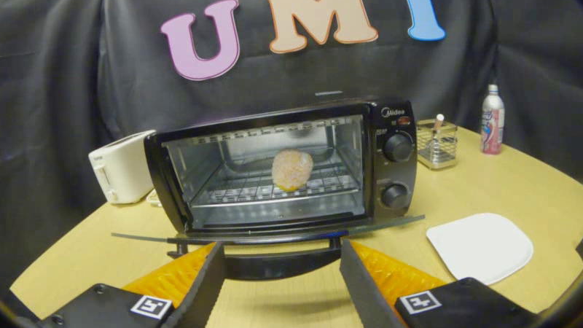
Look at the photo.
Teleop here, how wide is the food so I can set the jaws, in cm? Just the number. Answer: 5.5
